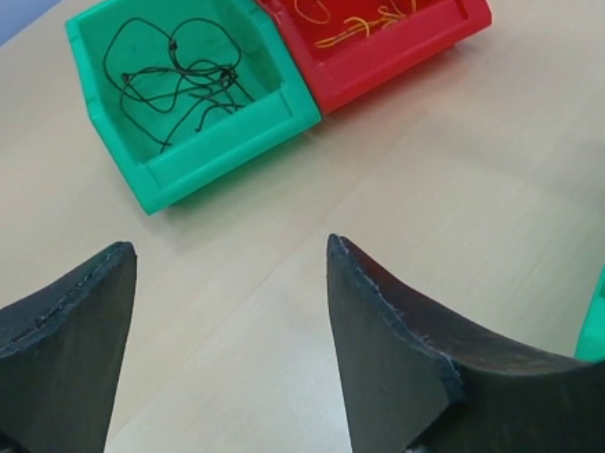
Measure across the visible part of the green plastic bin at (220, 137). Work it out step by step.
True size ≈ 12.2 cm
Edges: (95, 126), (275, 26)
Apparent size = √((275 − 95)² + (126 − 26)²) = 206 px
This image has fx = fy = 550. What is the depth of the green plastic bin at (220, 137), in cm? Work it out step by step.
Depth = focal length × true size ÷ apparent size = 550 × 12.2 ÷ 206 = 32.6 cm
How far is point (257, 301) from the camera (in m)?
0.291
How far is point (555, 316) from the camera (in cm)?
23.2
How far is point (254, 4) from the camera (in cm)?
33.5
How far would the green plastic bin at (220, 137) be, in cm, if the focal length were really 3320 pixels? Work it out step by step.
Depth = focal length × true size ÷ apparent size = 3320 × 12.2 ÷ 206 = 196.6 cm
